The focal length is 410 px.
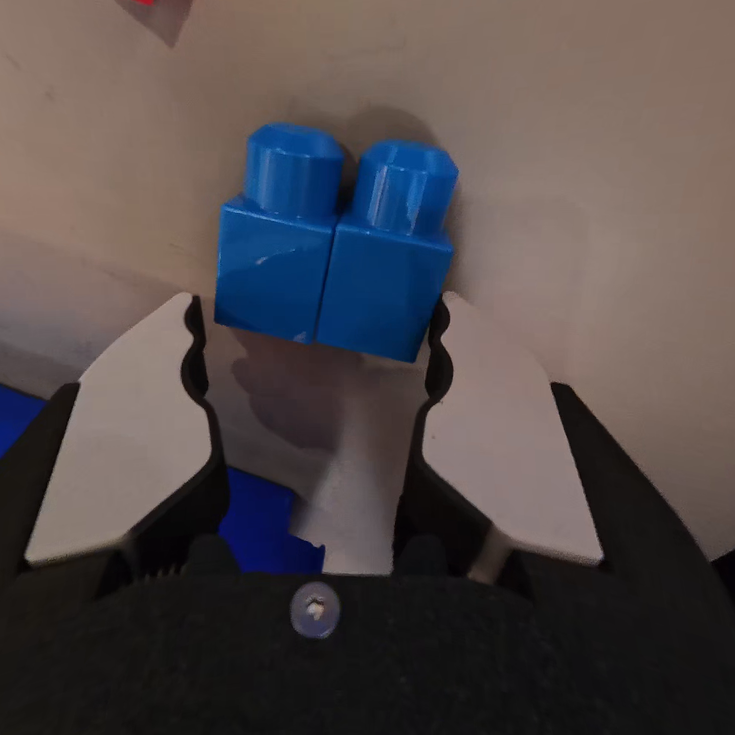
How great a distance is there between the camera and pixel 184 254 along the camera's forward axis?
0.143 m

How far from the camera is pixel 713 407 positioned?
0.169m

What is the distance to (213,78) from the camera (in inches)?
4.31

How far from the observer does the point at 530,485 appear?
0.074 meters

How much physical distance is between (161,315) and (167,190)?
0.184 ft

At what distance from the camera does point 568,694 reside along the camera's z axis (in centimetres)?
4.9

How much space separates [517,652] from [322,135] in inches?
4.24

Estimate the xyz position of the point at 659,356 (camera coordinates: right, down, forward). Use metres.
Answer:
(0.100, -0.006, 0.157)

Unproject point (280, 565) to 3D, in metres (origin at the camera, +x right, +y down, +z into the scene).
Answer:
(-0.039, 0.082, 0.184)

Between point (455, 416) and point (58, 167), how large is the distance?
0.154 metres

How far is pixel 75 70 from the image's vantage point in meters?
0.108

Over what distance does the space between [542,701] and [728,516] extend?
8.06 inches

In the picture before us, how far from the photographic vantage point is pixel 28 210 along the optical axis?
0.135 m

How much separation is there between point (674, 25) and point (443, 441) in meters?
0.117

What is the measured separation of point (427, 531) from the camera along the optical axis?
79mm

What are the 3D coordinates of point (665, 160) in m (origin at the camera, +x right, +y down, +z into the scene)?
(0.082, -0.059, 0.120)

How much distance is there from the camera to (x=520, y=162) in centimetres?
12.1
